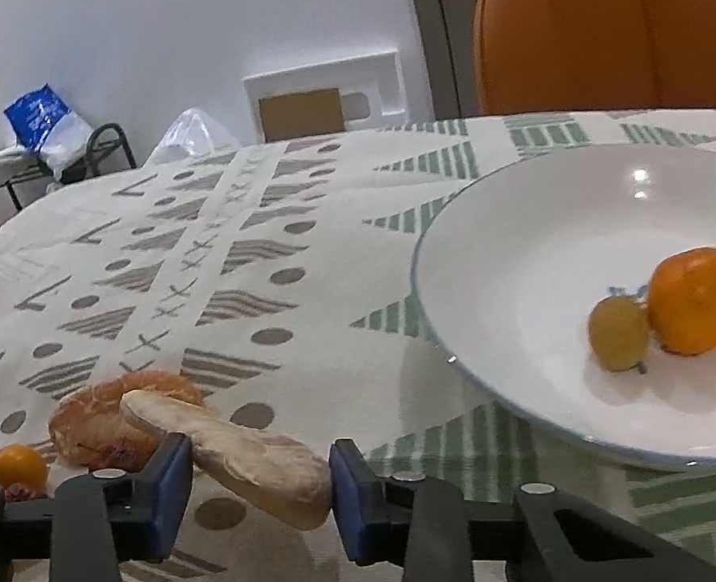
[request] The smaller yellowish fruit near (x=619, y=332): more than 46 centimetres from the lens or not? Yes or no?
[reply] No
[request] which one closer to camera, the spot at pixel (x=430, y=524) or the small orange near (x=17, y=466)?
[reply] spot at pixel (x=430, y=524)
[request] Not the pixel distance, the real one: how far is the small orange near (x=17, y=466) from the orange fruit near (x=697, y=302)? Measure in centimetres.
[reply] 26.2
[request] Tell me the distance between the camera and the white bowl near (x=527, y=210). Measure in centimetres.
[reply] 27.5
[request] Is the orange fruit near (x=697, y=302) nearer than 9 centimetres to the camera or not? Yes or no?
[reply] No
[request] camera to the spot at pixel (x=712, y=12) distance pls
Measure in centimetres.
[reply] 56.6
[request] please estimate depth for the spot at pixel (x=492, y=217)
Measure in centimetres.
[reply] 26.8
